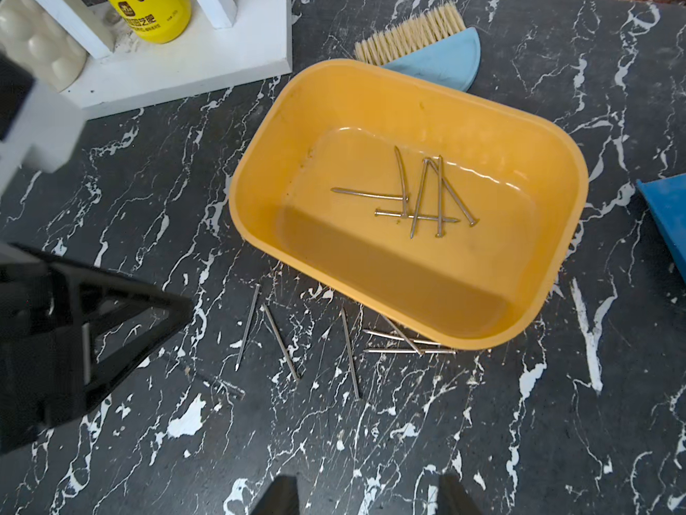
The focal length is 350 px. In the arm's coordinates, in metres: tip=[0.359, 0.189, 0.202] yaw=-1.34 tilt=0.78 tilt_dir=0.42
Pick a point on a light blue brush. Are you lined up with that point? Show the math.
Light blue brush: pixel (430, 49)
Where the gripper would land if it went straight down: (410, 437)
Gap right in the image ≈ 0.030 m
Gap up in the image ≈ 0.341 m
Image right, in the arm's axes = (cos(yaw), sin(yaw)) = (cos(-1.34), sin(-1.34)) = (0.229, -0.973)
Image up, in the arm's axes = (-sin(yaw), cos(yaw)) = (0.973, 0.229)
Move = gap right × image right + gap up × image up = 0.030 × (0.229, -0.973) + 0.341 × (0.973, 0.229) = (0.339, 0.049) m
Goal = tip + move = (0.359, 0.189) + (0.339, 0.049) = (0.698, 0.238) m
Length of the move = √(0.339² + 0.049²) = 0.343 m
Lined up (within 0.02 m)? 0.343 ≥ 0.02, so no
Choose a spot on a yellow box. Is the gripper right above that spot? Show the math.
Yellow box: pixel (465, 285)
Where the gripper would land if it went straight down: (410, 437)
Gap right in the image ≈ 0.049 m
Gap up in the image ≈ 0.111 m
Image right, in the arm's axes = (cos(yaw), sin(yaw)) = (cos(-1.34), sin(-1.34)) = (0.229, -0.973)
Image up, in the arm's axes = (-sin(yaw), cos(yaw)) = (0.973, 0.229)
Move = gap right × image right + gap up × image up = 0.049 × (0.229, -0.973) + 0.111 × (0.973, 0.229) = (0.119, -0.022) m
Goal = tip + move = (0.359, 0.189) + (0.119, -0.022) = (0.478, 0.167) m
Length of the move = √(0.119² + (-0.022)²) = 0.121 m
Lined up (within 0.02 m)? 0.121 ≥ 0.02, so no
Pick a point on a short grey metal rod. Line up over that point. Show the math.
Short grey metal rod: pixel (264, 307)
Where the gripper would land if it went straight down: (410, 437)
Gap right in the image ≈ -0.130 m
Gap up in the image ≈ 0.101 m
Image right, in the arm's axes = (cos(yaw), sin(yaw)) = (cos(-1.34), sin(-1.34)) = (0.229, -0.973)
Image up, in the arm's axes = (-sin(yaw), cos(yaw)) = (0.973, 0.229)
Move = gap right × image right + gap up × image up = -0.130 × (0.229, -0.973) + 0.101 × (0.973, 0.229) = (0.069, 0.150) m
Goal = tip + move = (0.359, 0.189) + (0.069, 0.150) = (0.428, 0.339) m
Length of the move = √(0.069² + 0.150²) = 0.165 m
Lined up already (within 0.02 m)? 0.165 ≥ 0.02, so no
